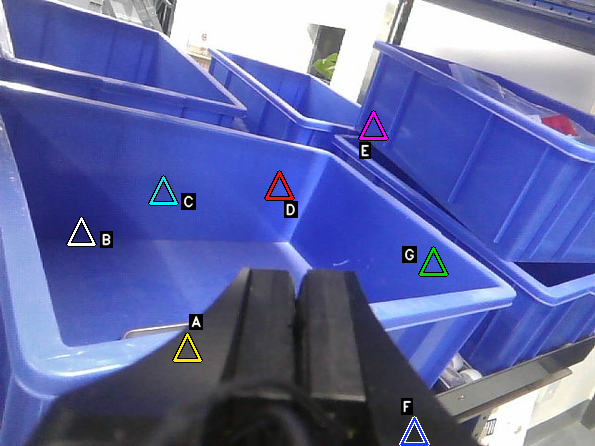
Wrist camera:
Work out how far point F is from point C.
52.8 cm.
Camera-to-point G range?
54.7 cm.
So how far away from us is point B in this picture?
54.3 cm.
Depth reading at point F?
6.5 cm.
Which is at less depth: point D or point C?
Point C.
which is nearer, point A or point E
Point A.
